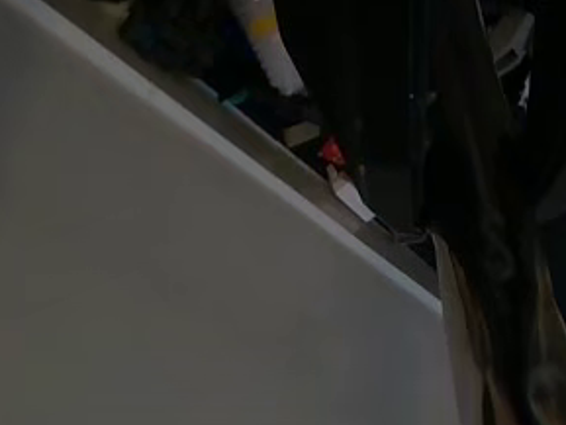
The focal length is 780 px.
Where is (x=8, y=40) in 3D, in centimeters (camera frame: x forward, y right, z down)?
(61.0, -19.4, -12.1)

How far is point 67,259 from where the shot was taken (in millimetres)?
476

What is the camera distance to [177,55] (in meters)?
0.74

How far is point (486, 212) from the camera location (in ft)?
0.29

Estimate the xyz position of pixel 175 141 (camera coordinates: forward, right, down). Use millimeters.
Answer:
(705, -91, -60)

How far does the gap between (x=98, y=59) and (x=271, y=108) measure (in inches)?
7.50

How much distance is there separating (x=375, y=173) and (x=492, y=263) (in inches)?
0.67

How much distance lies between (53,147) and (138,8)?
8.86 inches

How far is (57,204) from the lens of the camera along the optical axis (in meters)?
0.51

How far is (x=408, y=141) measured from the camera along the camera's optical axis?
83mm

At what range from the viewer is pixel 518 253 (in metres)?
0.09

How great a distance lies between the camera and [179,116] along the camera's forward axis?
731 millimetres

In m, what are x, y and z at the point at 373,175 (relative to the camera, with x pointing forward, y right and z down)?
(0.090, 0.010, -0.004)

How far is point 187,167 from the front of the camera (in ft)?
2.26

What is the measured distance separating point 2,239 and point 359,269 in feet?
1.45

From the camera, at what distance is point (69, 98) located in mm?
621
